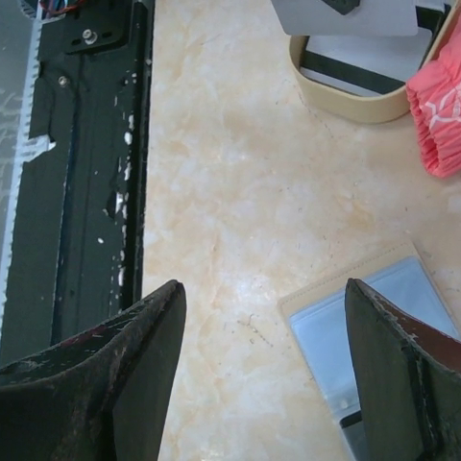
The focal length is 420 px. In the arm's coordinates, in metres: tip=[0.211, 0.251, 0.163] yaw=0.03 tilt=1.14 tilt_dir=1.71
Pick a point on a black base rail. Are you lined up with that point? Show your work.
Black base rail: pixel (89, 173)
Spot straight below the gripper: (318, 314)
Gap right in the image ≈ -0.206 m
Gap up in the image ≈ 0.129 m
Image right, in the arm's axes = (cos(yaw), sin(yaw)) = (cos(0.03), sin(0.03)) = (1.000, 0.030)
Image up, in the arm's axes = (-sin(yaw), cos(yaw)) = (-0.030, 1.000)
Move = gap right × image right + gap up × image up = -0.206 × (1.000, 0.030) + 0.129 × (-0.030, 1.000) = (-0.210, 0.123) m
Goal = tip + move = (0.211, 0.251) + (-0.210, 0.123) = (0.001, 0.374) m
Length of the move = √((-0.210)² + 0.123²) = 0.243 m
Lined up (within 0.02 m)? 0.243 ≥ 0.02, so no
